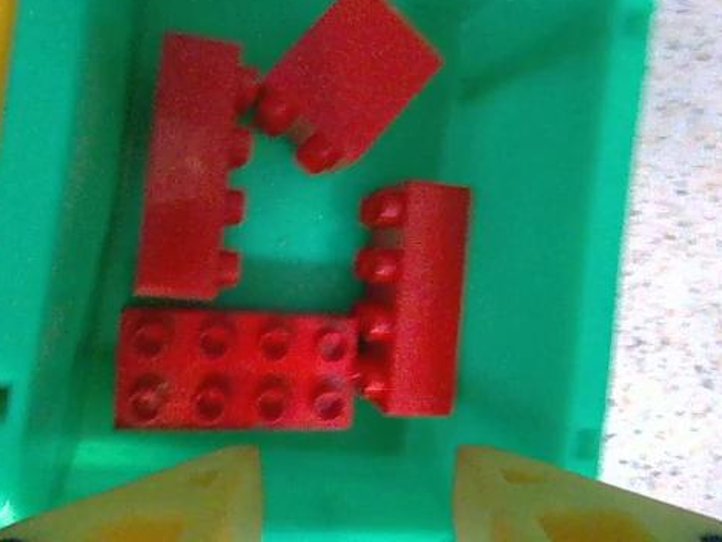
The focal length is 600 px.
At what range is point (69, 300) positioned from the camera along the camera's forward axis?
11.8cm

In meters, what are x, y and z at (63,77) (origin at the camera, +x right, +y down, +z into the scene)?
(-0.049, -0.032, 0.096)

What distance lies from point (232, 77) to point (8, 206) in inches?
2.65

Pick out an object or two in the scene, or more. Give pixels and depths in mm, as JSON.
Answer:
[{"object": "green bin", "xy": [532, 109], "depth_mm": 153}]

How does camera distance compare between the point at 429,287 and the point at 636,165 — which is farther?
the point at 636,165

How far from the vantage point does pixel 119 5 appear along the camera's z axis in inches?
4.91

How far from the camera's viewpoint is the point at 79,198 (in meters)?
0.111

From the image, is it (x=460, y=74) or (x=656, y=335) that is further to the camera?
(x=656, y=335)

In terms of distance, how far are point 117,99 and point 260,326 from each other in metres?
0.067

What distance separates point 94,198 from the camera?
0.129 metres

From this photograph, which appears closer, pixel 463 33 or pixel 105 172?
pixel 105 172

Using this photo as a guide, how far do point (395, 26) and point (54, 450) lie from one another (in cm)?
13.0

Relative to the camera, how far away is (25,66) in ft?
0.305

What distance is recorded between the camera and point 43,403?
10.9 centimetres

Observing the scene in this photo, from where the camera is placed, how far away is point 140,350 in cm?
15.2

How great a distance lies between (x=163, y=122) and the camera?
13.9 centimetres

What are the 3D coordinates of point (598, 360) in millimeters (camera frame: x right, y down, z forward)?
(51, 19, 129)

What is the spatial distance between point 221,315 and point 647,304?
15.7 cm
